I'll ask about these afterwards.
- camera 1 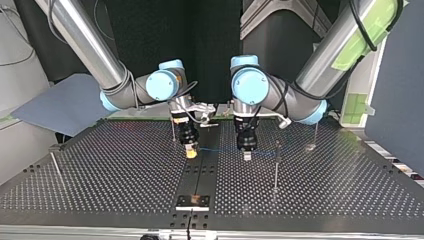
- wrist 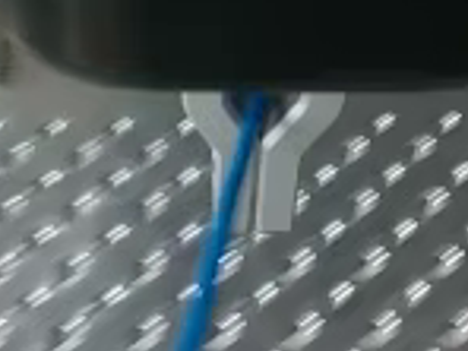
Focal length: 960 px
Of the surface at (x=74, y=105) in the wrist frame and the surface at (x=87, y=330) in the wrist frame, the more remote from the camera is the surface at (x=74, y=105) in the wrist frame.
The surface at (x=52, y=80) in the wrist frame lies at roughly 30 cm from the camera.
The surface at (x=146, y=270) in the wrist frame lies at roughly 26 cm from the camera.
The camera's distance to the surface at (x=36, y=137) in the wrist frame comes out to 29 cm.
